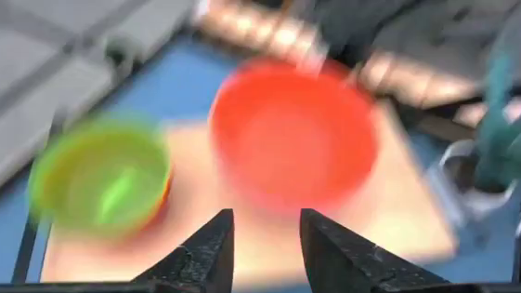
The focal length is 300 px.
For the fingers to line up with the green bowl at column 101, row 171, the hand should shift 15 centimetres left.
The distance between the lens and the green bowl is 30 centimetres.
